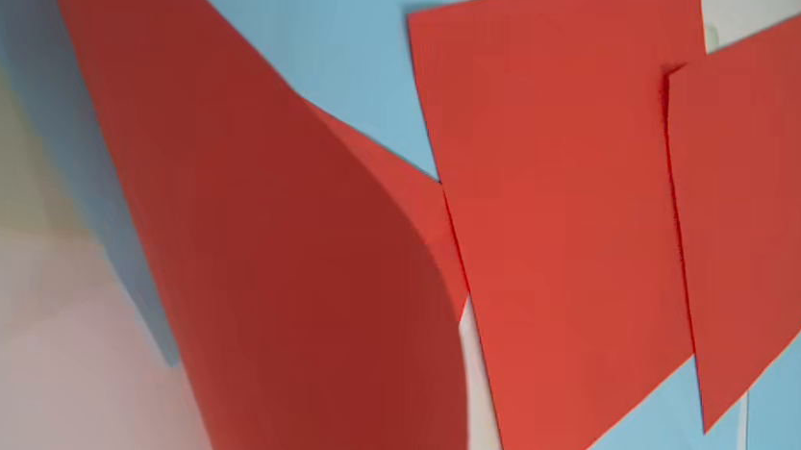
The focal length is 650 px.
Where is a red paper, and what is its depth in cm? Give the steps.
Position in the image: (752, 179)
Endpoints: (743, 41), (762, 372)
Size in pixels = √((762 - 743)² + (372 - 41)²) = 332 px
Physical size ≈ 18.3 cm
Distance = focal length · physical size / size in pixels = 650 · 18.3 / 332 = 35.8 cm
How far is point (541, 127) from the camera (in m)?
0.26
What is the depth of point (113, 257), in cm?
16.3
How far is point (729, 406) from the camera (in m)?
0.38
